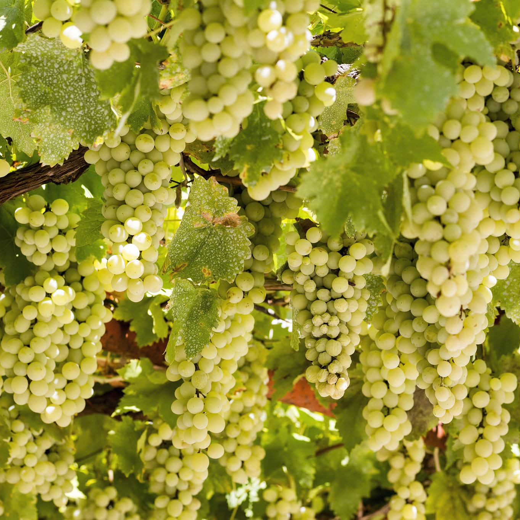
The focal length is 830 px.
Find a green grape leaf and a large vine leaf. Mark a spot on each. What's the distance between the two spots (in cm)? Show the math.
Green grape leaf: pixel (345, 185), depth ≈ 72.6 cm
Large vine leaf: pixel (63, 88), depth ≈ 83.0 cm
Offset in the image plane ≈ 29.9 cm
Depth offset = 83.0 − 72.6 = 10.4 cm
Total distance = √(offset in the image plane² + depth offset²) = √(29.9² + 10.4²) = 31.7 cm
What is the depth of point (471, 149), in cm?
72.9
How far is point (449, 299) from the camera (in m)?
0.688
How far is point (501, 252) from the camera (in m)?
0.824
